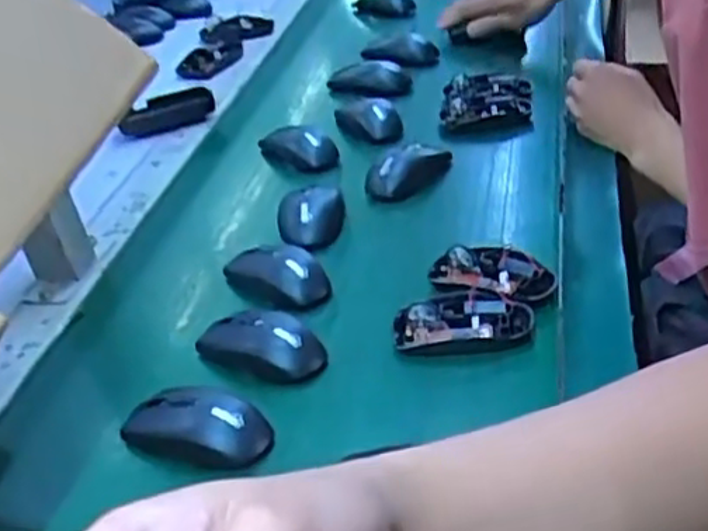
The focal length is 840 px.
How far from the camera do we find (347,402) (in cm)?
60.1

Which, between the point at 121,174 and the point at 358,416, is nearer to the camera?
the point at 358,416

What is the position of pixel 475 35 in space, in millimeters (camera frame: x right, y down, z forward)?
(162, -298, 1139)

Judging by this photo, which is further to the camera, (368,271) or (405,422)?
(368,271)

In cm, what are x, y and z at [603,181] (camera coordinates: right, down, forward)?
(24.1, -8.2, 80.7)

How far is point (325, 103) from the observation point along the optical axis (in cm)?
105.3

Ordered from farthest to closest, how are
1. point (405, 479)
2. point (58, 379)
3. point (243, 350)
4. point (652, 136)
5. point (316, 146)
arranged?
point (316, 146) → point (652, 136) → point (58, 379) → point (243, 350) → point (405, 479)

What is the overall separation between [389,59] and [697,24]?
52.1cm

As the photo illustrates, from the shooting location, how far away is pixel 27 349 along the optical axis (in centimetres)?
71.8

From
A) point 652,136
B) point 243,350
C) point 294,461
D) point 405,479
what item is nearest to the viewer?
point 405,479

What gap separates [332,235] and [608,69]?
1.107ft

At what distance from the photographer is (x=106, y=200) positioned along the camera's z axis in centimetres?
89.0

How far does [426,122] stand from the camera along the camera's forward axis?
1.041 meters

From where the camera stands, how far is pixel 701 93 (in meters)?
0.617

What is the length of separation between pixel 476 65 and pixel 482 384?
596 mm

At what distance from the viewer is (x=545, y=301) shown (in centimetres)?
65.3

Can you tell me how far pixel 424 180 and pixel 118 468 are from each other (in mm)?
385

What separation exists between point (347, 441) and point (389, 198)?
1.034 feet

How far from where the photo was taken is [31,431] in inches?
26.08

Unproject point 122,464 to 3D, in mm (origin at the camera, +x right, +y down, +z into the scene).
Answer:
(-175, 154, 674)

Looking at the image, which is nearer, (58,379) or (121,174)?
(58,379)

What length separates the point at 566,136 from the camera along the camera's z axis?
0.896 metres

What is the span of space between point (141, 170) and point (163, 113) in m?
0.137
